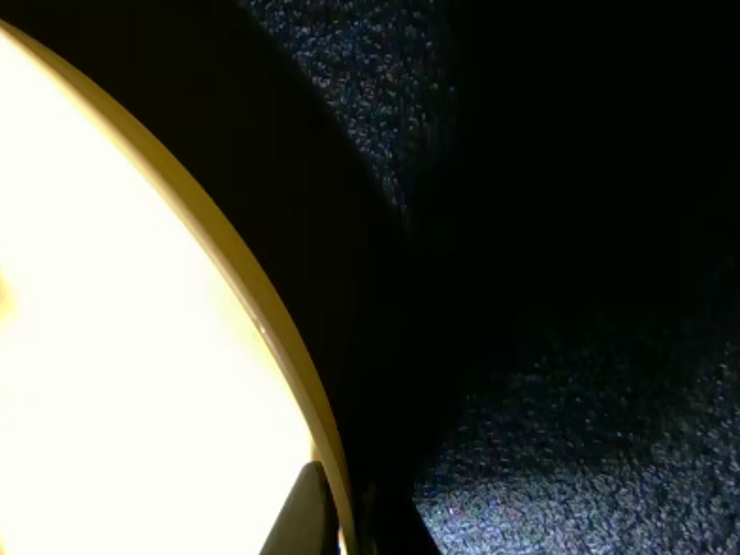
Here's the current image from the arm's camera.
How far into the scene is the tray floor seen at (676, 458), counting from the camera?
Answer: 8.6 cm
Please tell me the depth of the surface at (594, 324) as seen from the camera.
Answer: 8.2 cm
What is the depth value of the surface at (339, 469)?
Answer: 8.7 cm
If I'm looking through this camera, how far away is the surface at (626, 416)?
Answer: 8.6 cm
